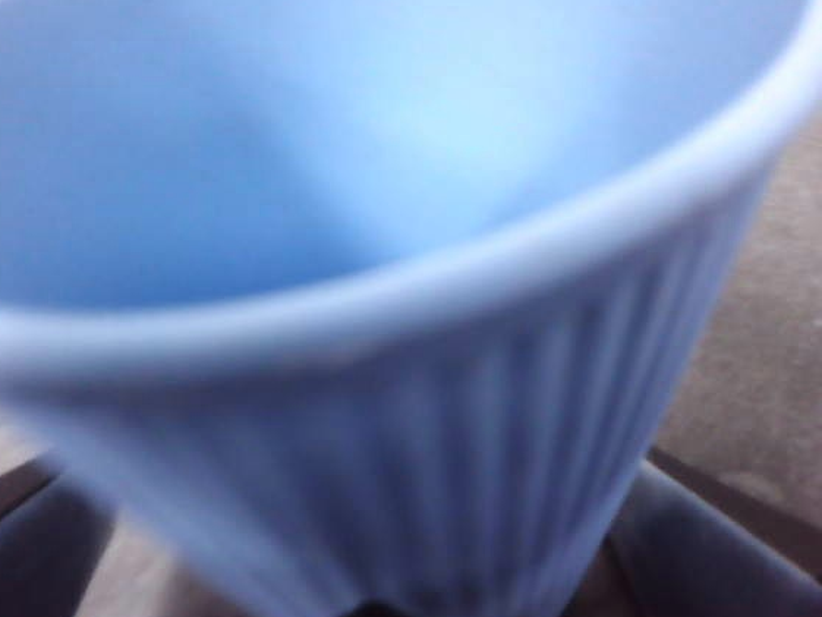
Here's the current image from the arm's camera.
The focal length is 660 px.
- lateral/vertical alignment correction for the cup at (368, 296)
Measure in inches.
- 0.0 inches to the right and 2.2 inches up should do it.
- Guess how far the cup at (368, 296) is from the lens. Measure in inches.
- Maybe 1.9 inches.
